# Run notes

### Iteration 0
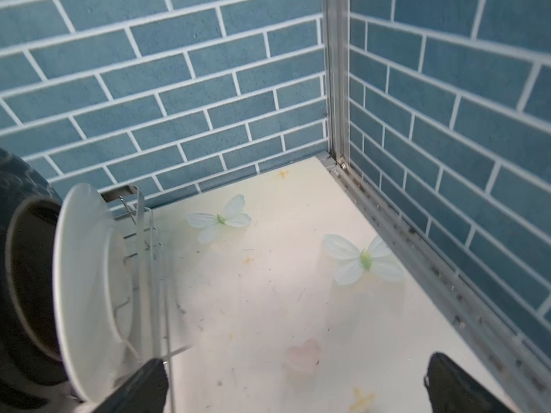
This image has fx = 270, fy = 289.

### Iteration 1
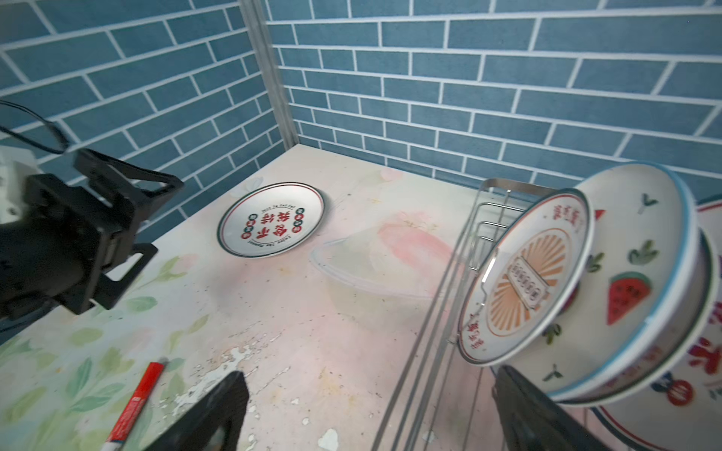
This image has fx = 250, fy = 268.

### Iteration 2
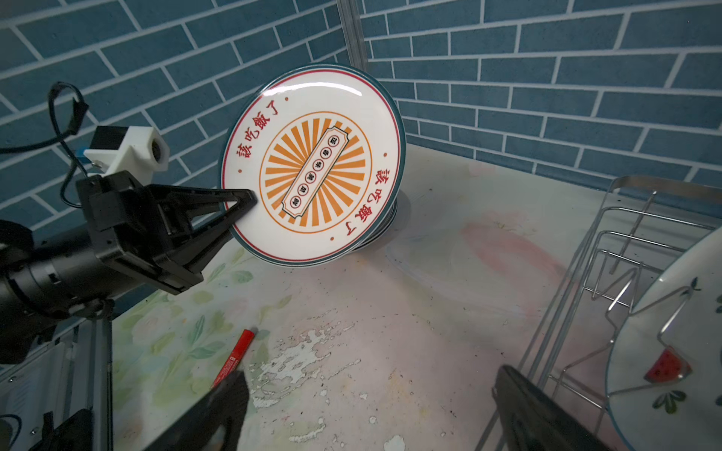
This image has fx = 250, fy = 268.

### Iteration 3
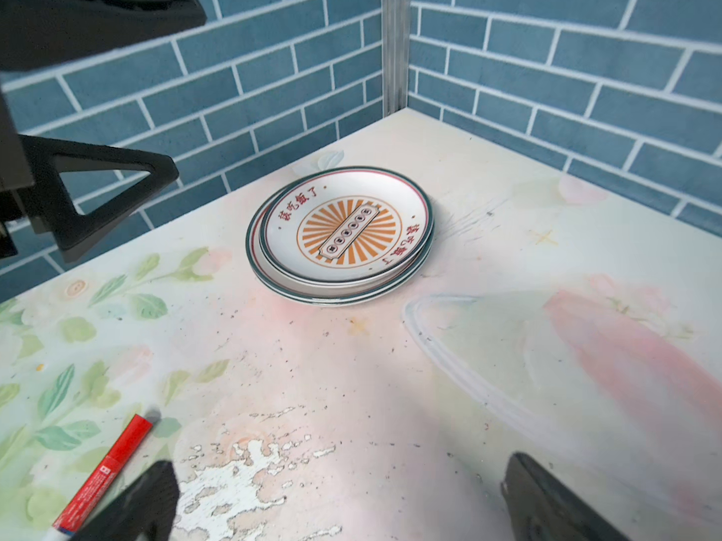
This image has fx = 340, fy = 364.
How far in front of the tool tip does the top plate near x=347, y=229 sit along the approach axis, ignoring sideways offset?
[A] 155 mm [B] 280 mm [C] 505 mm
[B] 280 mm
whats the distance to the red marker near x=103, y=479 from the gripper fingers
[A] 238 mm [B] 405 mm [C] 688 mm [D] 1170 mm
[A] 238 mm
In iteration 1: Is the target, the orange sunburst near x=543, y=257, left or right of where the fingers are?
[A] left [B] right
[B] right
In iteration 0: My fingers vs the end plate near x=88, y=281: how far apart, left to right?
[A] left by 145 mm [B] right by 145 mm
[A] left by 145 mm
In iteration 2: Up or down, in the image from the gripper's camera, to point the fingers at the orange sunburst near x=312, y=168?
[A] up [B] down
[A] up
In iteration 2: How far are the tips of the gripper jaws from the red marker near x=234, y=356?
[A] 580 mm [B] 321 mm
[B] 321 mm
